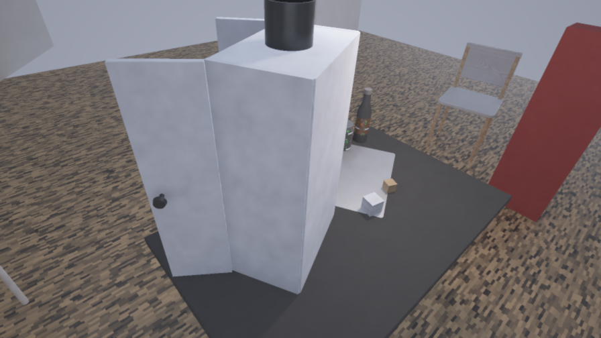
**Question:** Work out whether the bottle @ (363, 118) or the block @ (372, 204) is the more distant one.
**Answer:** the bottle

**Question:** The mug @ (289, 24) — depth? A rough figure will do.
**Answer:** Its depth is about 56 centimetres.

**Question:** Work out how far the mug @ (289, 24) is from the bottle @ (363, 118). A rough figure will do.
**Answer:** Around 82 centimetres.

